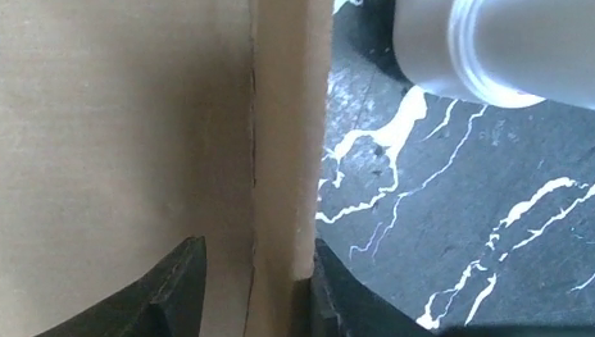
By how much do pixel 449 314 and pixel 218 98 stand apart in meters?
0.108

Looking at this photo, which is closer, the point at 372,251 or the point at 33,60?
the point at 33,60

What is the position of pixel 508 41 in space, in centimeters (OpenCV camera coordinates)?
(4.0, -2.4, 10.7)

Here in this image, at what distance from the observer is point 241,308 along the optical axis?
17.7cm

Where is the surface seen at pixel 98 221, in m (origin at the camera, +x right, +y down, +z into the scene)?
(-0.059, 0.016, 0.162)

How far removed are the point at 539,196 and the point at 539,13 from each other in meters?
0.104

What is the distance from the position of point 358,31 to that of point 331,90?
0.019 metres

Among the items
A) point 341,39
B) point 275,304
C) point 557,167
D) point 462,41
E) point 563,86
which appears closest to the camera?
point 563,86

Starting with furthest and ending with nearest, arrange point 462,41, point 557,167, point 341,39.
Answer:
point 557,167
point 341,39
point 462,41

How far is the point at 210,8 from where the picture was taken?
154mm

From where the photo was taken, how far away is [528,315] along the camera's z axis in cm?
19.7

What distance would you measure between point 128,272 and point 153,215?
20 millimetres

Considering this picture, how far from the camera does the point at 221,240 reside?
0.170 metres

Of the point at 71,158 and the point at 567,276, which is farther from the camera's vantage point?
the point at 567,276

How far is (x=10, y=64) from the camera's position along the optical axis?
148 millimetres

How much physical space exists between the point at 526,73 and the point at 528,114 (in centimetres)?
8.1

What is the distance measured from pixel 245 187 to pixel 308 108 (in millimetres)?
53

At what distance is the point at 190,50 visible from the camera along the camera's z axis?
156mm

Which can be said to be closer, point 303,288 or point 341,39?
point 303,288

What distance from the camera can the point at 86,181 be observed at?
0.159 metres

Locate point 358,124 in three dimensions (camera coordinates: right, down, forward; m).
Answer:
(0.018, -0.013, 0.172)

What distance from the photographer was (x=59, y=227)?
16.1cm

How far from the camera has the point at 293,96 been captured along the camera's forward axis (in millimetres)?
128
